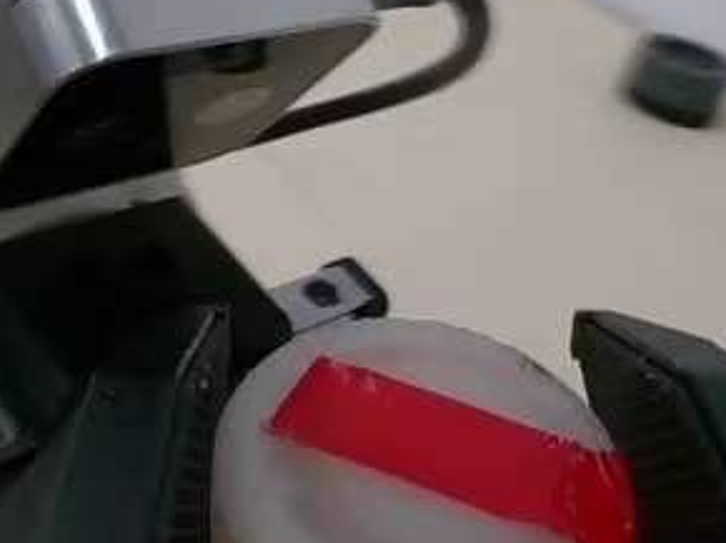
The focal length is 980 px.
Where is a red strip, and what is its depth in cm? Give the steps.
Position in the image: (524, 474)
Edge pixels: (297, 383), (635, 521)
Size in pixels = √((635 − 297)² + (521 − 383)²) = 365 px
Actual size ≈ 3.1 cm
Depth = focal length × actual size / size in pixels = 980 × 3.1 / 365 = 8.3 cm
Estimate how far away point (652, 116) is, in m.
0.592
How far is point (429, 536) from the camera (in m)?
0.080
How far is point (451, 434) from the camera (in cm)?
8.4
